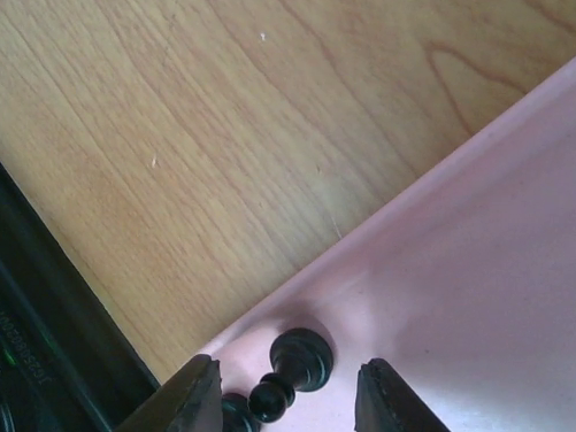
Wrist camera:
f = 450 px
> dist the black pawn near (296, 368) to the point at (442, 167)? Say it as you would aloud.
six centimetres
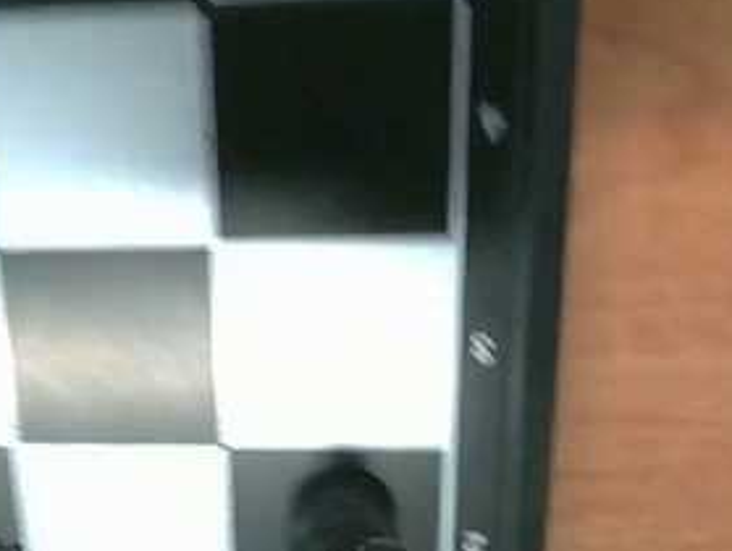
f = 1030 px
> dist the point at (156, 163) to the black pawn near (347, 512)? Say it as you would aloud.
six centimetres
